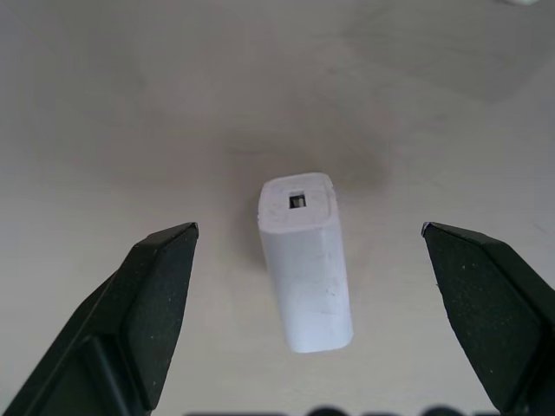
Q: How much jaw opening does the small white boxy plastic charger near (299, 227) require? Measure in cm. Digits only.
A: 2.2
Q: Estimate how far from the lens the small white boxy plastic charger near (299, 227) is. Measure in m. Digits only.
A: 0.091
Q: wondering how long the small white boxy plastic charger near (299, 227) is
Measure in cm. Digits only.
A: 5.6
